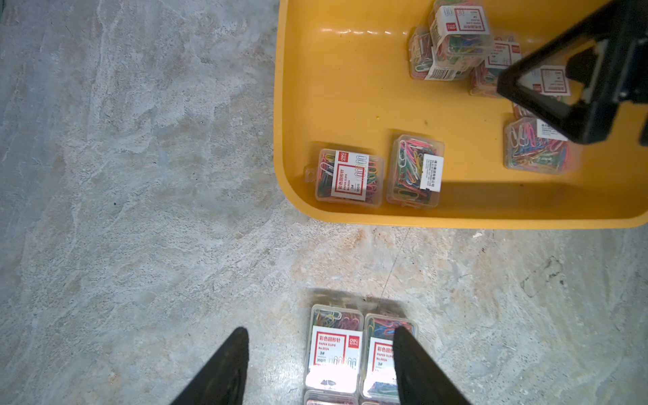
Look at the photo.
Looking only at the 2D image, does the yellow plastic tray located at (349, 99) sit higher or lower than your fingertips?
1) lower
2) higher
2) higher
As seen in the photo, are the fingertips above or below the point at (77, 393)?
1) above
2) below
1) above
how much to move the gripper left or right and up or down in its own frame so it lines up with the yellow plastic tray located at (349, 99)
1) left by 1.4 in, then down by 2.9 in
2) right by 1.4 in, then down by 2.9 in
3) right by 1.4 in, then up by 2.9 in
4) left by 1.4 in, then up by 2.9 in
3) right by 1.4 in, then up by 2.9 in
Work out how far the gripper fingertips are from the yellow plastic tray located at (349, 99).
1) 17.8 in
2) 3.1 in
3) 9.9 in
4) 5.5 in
3) 9.9 in
